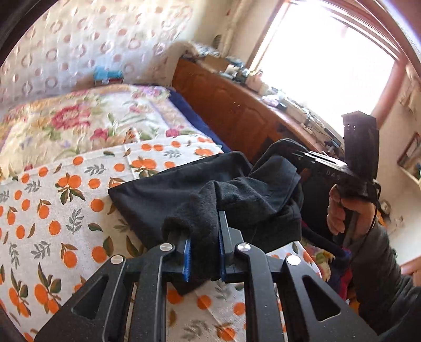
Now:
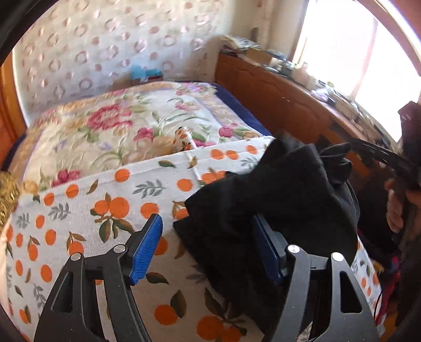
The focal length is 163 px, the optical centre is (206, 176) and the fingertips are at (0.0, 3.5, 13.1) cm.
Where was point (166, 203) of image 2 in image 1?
[105, 178]
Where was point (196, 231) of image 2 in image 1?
[122, 197]
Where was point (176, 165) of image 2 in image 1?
[115, 154]
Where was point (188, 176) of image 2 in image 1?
[123, 162]
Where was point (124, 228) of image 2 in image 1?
[77, 194]
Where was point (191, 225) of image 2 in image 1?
[119, 193]
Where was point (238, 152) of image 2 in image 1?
[164, 146]
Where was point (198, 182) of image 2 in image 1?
[128, 166]
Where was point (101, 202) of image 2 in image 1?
[63, 179]
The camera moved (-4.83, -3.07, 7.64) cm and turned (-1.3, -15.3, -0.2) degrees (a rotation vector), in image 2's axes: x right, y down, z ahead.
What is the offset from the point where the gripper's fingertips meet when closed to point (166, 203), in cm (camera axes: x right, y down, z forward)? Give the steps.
Match in image 1: (105, 178)
Lens distortion: noticeable, but triangulation still works here
Without the rotation = (105, 178) rotated by (1.3, 15.3, 0.2) degrees = (158, 174)
Shift in y = 174 - 203 = -29 px
Pixels from centre = 174 - 176 = -2 px
Depth = (focal length * move down - pixels from centre * move ahead) / shift = (163 * (-3.07) - (-2) * 7.64) / (-29) = (-500.41 - (-15.28)) / (-29) = -485.13 / (-29) = 16.7 cm
Right of the camera = (x - centre x) * depth / focal length = (166 - 206) * 16.7 / 163 = -4.1 cm
Down from the camera = (y - centre y) * depth / focal length = (203 - 176) * 16.7 / 163 = 2.8 cm
Offset = (right, down, depth) - fingertips = (-4.1, 2.8, 16.7) - (0.0, 3.5, 13.1) = (-4.1, -0.7, 3.6) cm
Between the fingers? no
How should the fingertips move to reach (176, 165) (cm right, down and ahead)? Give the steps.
Match in image 1: (115, 154)
Lens distortion: too large to triangulate
Depth ~ 20.7 cm
Right of the camera = (x - centre x) * depth / focal length = (176 - 206) * 20.7 / 163 = -3.8 cm
Down from the camera = (y - centre y) * depth / focal length = (165 - 176) * 20.7 / 163 = -1.4 cm
Offset = (right, down, depth) - fingertips = (-3.8, -1.4, 20.7) - (0.0, 3.5, 13.1) = (-3.8, -4.9, 7.6) cm
Between the fingers? no
